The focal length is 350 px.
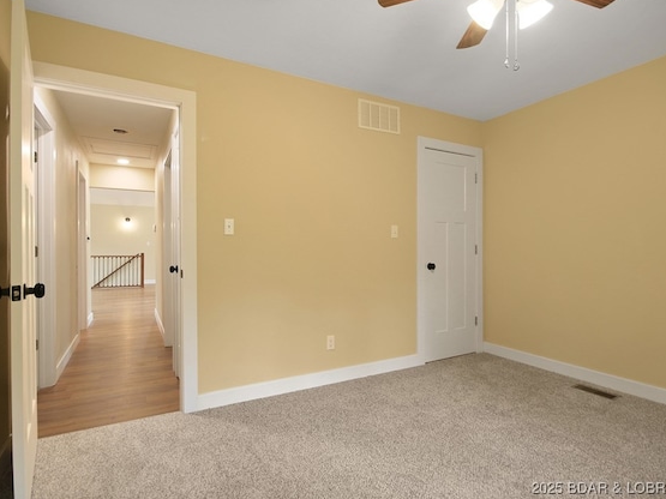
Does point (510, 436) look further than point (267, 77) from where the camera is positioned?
No

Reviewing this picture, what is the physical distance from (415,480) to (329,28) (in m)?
2.58

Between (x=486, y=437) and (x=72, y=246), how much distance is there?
433 cm

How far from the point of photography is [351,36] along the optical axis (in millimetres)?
2284

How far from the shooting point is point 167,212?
387 cm

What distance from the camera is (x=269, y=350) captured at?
8.92ft

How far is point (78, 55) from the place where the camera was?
6.86 ft

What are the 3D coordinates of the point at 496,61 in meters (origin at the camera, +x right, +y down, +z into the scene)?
(1.19, -1.38, 2.63)

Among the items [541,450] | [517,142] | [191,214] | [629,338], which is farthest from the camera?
[517,142]

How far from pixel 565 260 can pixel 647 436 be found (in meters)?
1.46

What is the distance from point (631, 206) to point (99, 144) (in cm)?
575

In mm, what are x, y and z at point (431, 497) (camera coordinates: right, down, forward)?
(442, 1122, 1625)

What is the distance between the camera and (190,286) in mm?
2395

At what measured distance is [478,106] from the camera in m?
3.49

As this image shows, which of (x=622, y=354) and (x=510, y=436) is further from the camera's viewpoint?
(x=622, y=354)

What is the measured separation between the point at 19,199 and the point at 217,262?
1.25 m

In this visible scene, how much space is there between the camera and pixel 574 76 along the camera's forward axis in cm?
290

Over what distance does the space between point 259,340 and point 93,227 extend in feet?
35.2

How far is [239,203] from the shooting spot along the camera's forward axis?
259 centimetres

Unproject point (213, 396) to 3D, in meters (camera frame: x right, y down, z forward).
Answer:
(-0.86, 1.04, 2.48)

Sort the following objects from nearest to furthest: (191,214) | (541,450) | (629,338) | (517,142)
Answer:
(541,450) < (191,214) < (629,338) < (517,142)

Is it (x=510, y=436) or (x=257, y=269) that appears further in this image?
(x=257, y=269)

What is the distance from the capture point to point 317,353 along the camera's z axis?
2929 millimetres
